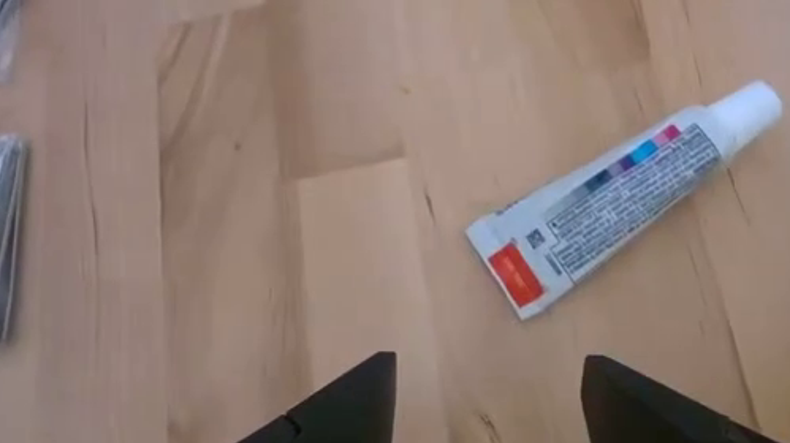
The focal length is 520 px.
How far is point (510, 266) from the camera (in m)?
0.16
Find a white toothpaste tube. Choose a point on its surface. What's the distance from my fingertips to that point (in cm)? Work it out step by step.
Where the fingertips would meet: at (501, 372), depth: about 10.9 cm
White toothpaste tube: at (615, 196), depth: about 15.5 cm
Forward = object depth - fingertip depth = 15.5 - 10.9 = 4.6 cm
Right of the fingertips: about 3.9 cm
Down from the fingertips: about -4.5 cm
Total distance = sqrt(forward^2 + right^2 + down^2) = sqrt(4.6^2 + 3.9^2 + (-4.5)^2) = 7.5 cm
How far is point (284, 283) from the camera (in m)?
0.17
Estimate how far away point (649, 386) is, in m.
0.09
